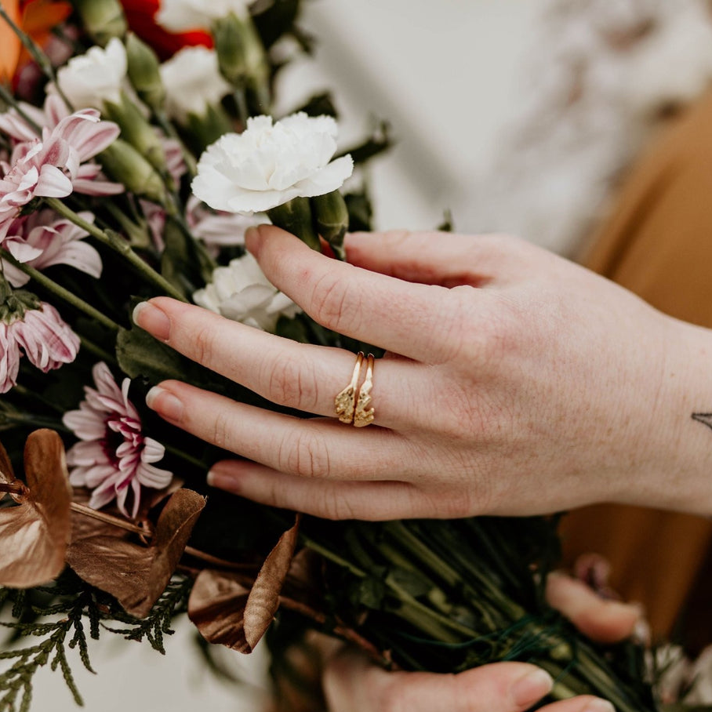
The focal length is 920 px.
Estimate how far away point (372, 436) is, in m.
0.32
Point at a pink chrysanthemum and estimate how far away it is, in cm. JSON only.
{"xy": [41, 176], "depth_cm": 28.6}
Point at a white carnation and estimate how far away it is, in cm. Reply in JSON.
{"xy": [272, 165], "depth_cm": 28.7}
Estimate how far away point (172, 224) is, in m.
0.34
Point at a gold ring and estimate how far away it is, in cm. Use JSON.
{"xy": [357, 398], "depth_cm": 30.7}
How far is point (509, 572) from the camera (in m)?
0.39
